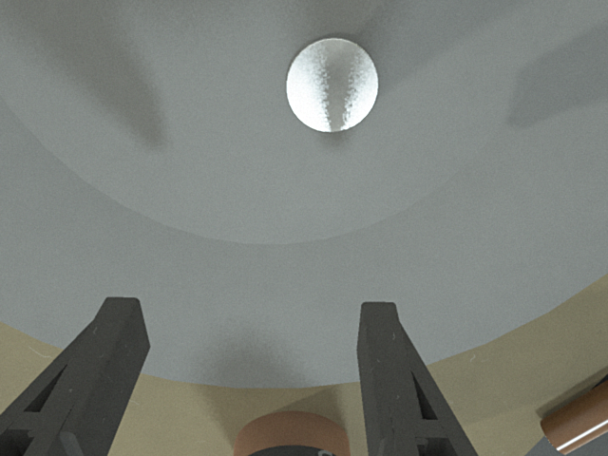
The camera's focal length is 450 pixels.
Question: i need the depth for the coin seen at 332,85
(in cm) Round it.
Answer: About 11 centimeters

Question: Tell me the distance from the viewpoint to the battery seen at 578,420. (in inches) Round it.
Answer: About 7 inches

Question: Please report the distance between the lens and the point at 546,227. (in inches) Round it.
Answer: About 5 inches

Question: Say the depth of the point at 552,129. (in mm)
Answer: About 116 millimeters

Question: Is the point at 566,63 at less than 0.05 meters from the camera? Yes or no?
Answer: No

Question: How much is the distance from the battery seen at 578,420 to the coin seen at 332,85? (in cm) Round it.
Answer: About 16 centimeters

